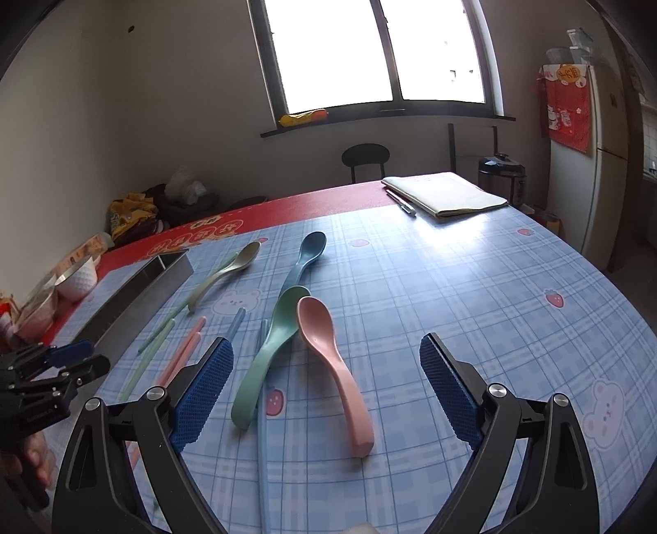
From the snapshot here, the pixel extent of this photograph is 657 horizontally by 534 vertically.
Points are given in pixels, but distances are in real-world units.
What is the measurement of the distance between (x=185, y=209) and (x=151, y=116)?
0.709 metres

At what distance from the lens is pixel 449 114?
1105 millimetres

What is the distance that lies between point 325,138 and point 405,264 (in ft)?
3.724

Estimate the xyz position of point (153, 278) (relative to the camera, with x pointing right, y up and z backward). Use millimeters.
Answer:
(-308, -8, -385)

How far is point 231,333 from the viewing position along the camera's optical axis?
241 millimetres

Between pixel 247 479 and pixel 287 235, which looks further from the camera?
pixel 287 235

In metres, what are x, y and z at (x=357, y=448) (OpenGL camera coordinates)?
(0.020, -0.104, -0.124)

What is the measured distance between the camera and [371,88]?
45.61 inches

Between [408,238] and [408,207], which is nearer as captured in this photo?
[408,238]

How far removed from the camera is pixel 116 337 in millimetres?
233

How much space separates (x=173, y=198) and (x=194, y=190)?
136 millimetres

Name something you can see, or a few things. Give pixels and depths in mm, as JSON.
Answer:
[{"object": "blue spoon", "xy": [306, 259], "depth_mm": 325}, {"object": "pink spoon", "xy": [333, 362], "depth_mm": 175}, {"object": "green spoon", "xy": [271, 345], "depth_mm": 204}]

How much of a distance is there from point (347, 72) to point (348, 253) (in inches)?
53.25

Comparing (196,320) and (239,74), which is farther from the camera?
(239,74)

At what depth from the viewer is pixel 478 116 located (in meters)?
1.085

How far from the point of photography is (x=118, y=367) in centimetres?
22.3

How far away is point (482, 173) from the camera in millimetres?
1020

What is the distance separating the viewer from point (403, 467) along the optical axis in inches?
4.55
